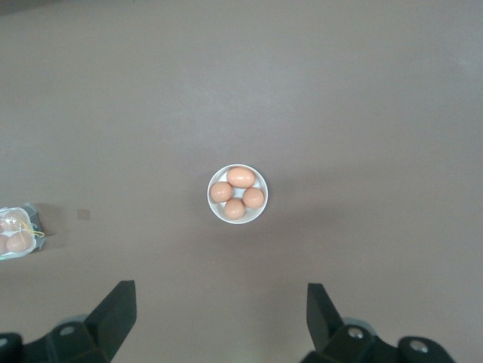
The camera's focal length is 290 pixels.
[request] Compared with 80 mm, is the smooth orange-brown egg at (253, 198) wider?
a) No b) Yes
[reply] a)
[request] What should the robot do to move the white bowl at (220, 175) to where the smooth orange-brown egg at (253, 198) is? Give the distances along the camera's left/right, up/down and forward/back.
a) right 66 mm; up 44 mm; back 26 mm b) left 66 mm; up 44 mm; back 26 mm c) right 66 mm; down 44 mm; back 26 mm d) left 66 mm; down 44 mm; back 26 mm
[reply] c)
